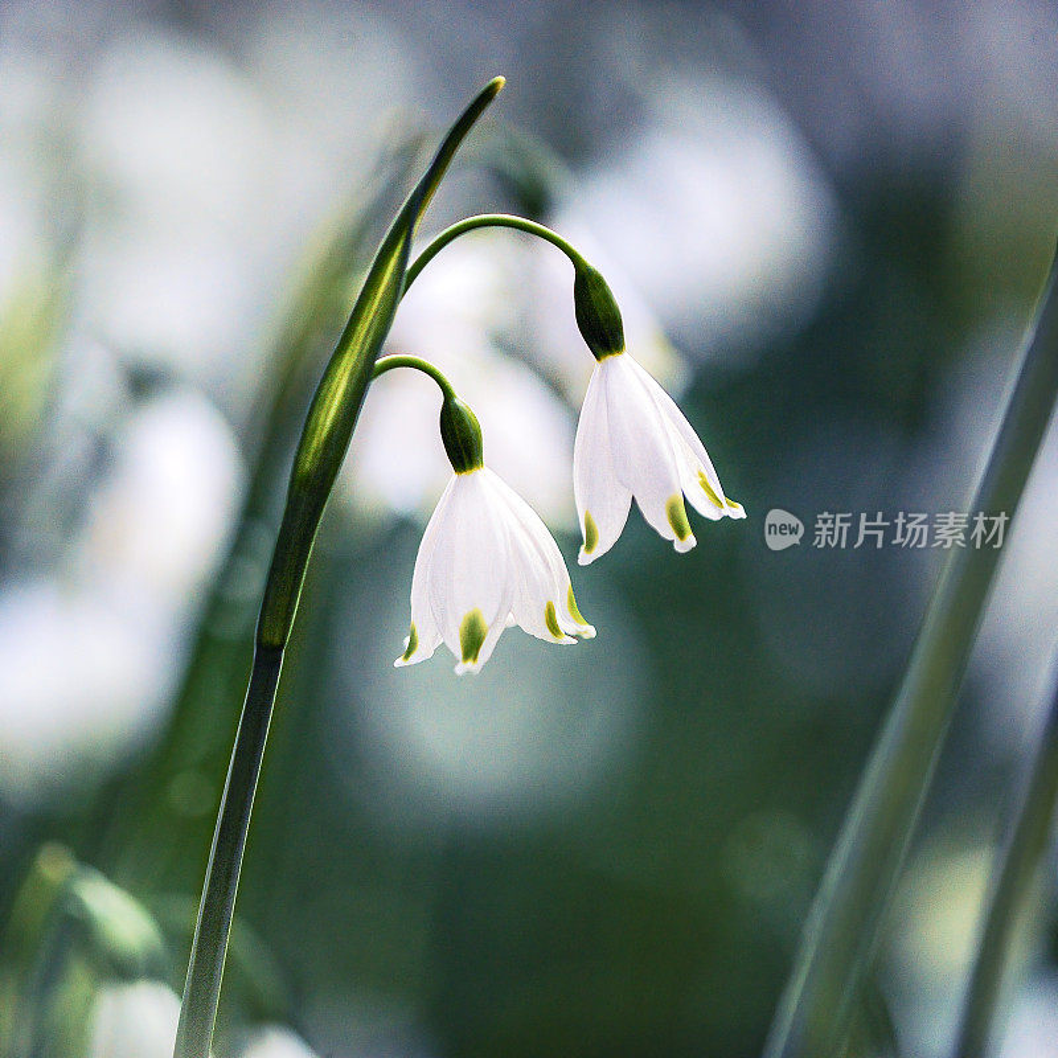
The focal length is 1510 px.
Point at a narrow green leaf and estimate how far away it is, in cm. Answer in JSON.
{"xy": [349, 392], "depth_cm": 11.0}
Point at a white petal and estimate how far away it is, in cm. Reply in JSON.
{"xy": [597, 474], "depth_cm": 12.3}
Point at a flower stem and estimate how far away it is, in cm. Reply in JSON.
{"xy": [489, 224], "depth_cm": 11.7}
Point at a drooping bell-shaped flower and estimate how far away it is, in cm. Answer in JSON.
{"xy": [634, 441], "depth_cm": 12.1}
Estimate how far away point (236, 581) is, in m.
0.172
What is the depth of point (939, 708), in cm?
14.2
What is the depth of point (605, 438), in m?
0.123
